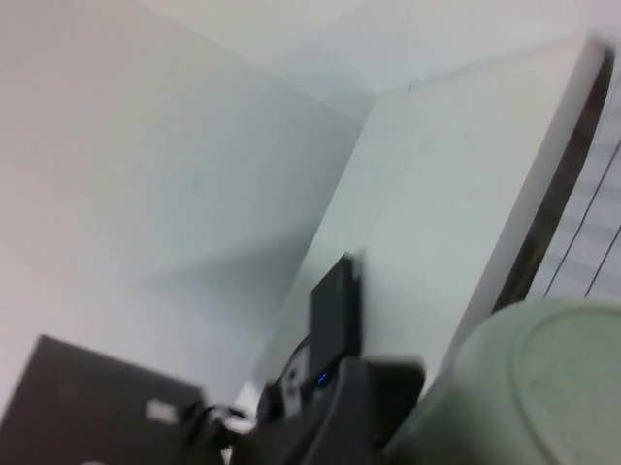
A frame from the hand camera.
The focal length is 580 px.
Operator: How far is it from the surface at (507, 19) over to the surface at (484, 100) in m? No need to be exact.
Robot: 0.1 m
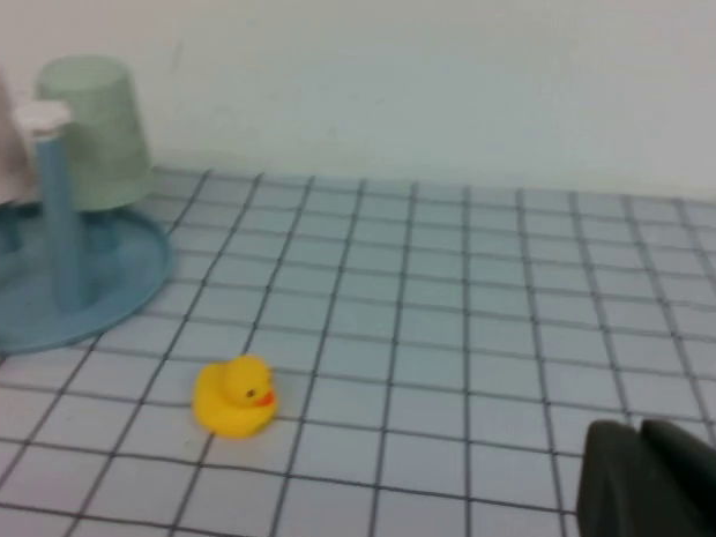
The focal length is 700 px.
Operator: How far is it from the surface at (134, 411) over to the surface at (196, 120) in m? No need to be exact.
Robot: 0.3 m
